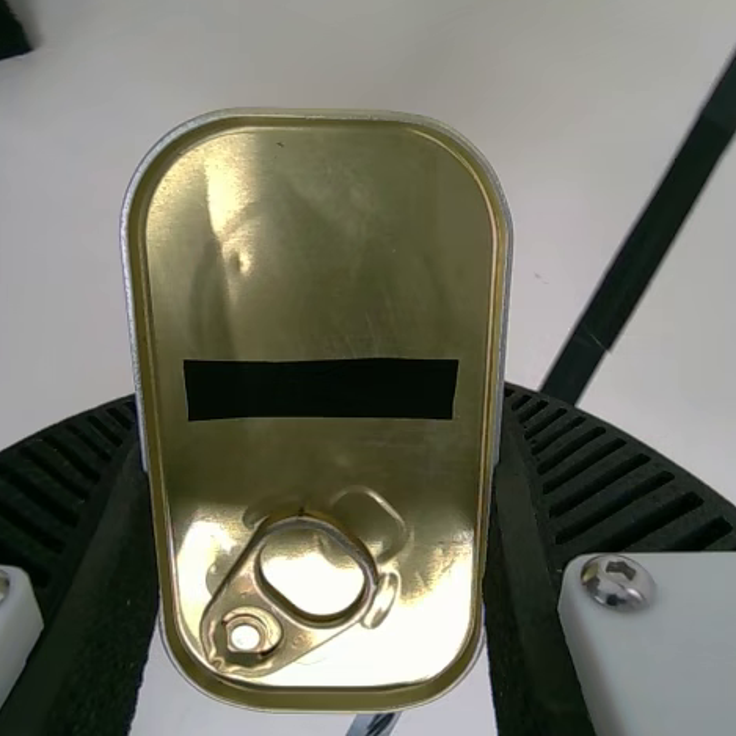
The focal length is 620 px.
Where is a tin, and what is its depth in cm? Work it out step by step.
Position in the image: (316, 256)
Edges: (140, 410), (498, 410)
Span in the image = 498 - 140 = 358 px
True span ≈ 5.2 cm
Depth = focal length × true span / span in the image = 620 × 5.2 / 358 = 9.0 cm
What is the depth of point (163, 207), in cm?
8.5
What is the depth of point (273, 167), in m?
0.084
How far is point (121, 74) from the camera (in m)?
0.255
